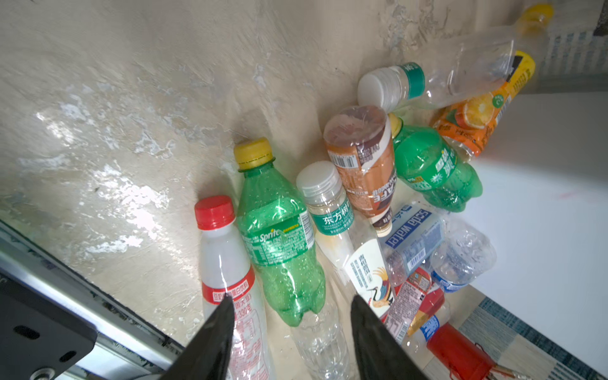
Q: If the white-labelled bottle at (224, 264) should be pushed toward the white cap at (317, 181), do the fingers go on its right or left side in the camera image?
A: left
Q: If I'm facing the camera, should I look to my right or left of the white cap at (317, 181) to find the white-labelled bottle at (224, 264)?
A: right
